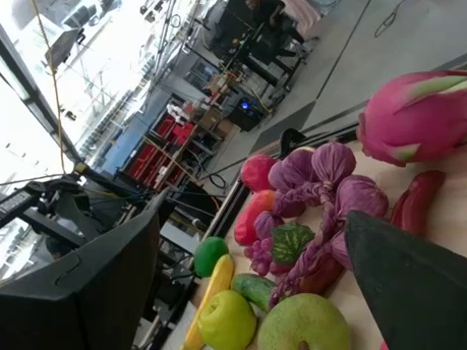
Prompt: gap between jaw tips and the green mottled leaf? Measure in cm. A rough figure will do. Digits only.
Response: 30

Prompt: Camera view: the pink dragonfruit left or right of the gripper?
Response: right

Prompt: What depth would a depth sensor at the camera report for the pink dragonfruit? Measure in cm. A rough figure will do. Digits only.
Response: 26

Prompt: How far is the cucumber at (249, 284) in front of your fingers, counting only the gripper's forward direction? Measure in cm. A rough figure will do. Digits only.
Response: 26

